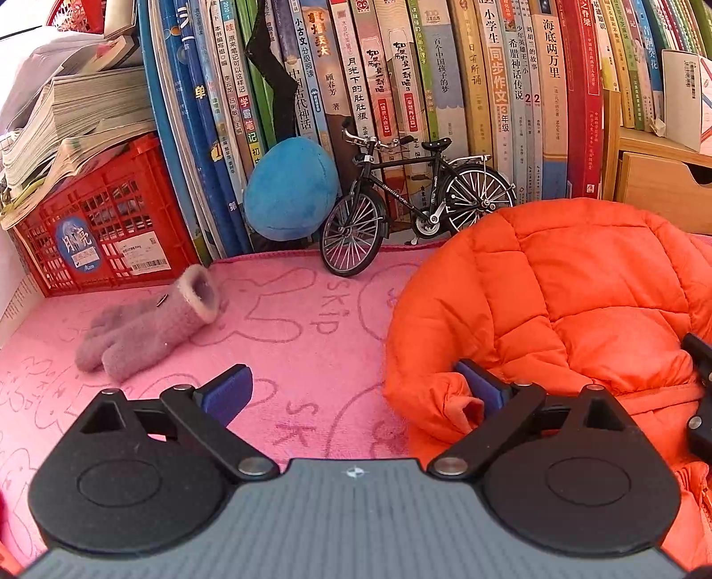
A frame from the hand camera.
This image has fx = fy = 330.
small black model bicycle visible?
Yes
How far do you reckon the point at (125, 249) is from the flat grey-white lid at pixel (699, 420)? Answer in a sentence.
The camera can't see the flat grey-white lid from here.
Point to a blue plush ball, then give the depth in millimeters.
(289, 191), 214 millimetres
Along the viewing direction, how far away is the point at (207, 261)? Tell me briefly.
Approximately 288 millimetres.
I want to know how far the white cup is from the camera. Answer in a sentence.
No white cup in view, so I can't say.
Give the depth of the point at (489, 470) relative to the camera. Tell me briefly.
Close to 55 millimetres.
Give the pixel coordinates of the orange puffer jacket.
(578, 294)
